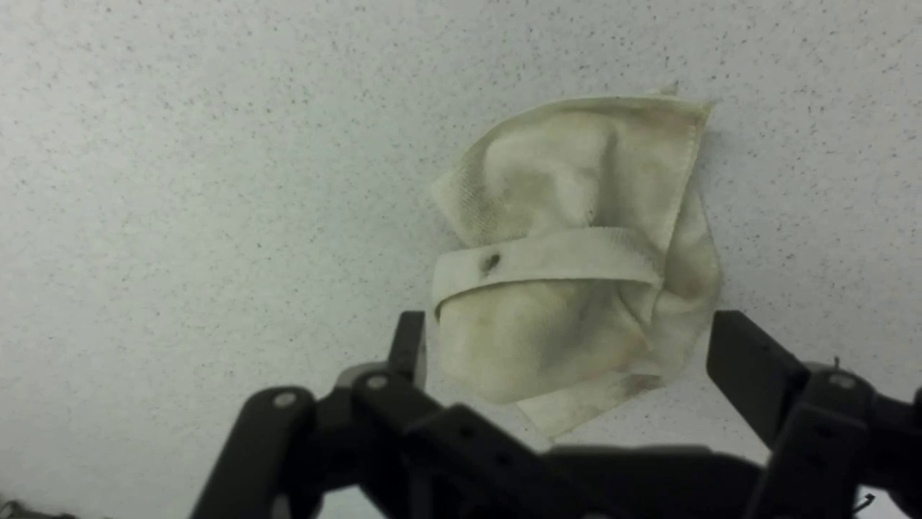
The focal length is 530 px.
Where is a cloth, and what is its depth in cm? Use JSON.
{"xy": [574, 298], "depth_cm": 26.8}
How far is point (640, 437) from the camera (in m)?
0.371
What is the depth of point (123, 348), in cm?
35.8
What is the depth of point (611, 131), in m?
0.269
